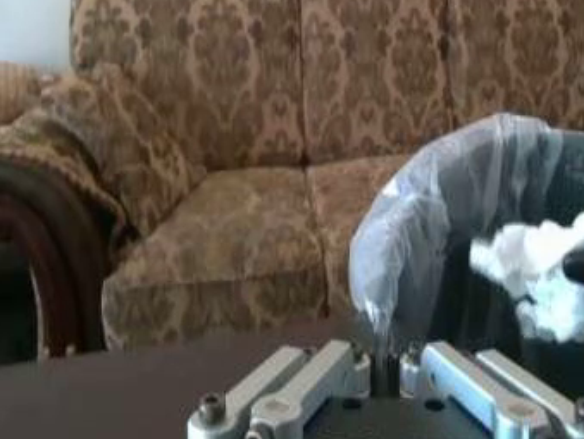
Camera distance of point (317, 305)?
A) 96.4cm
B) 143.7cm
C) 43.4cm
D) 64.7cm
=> B
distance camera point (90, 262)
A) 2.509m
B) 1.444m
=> B
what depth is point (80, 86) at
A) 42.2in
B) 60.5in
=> B
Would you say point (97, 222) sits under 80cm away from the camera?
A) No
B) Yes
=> A
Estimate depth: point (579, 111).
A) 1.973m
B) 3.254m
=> A
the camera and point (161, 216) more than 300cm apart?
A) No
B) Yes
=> A
